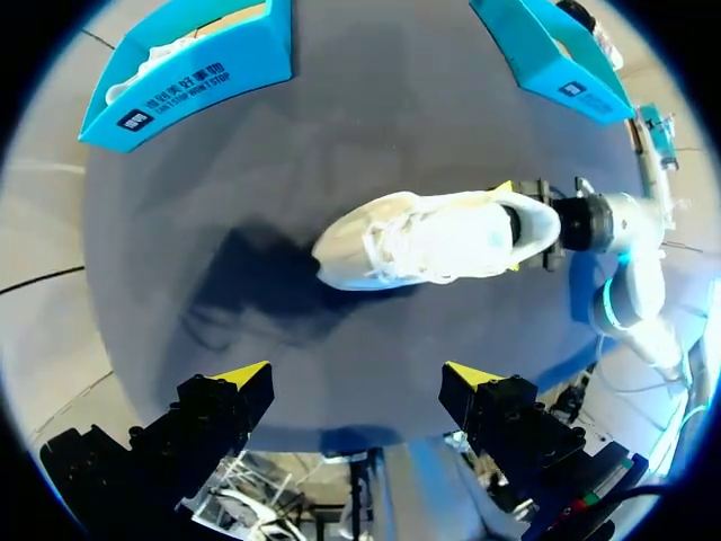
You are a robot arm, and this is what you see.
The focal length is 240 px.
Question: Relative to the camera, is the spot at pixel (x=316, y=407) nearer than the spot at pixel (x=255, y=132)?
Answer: no

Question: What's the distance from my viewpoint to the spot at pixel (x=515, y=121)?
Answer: approx. 277mm

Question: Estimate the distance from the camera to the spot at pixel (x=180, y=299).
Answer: approx. 303mm

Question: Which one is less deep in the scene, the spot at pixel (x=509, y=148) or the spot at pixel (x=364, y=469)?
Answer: the spot at pixel (x=509, y=148)

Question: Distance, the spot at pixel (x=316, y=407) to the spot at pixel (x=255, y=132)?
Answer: approx. 430mm

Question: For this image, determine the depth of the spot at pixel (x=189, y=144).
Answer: approx. 262mm

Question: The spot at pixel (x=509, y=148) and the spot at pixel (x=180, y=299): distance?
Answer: approx. 581mm

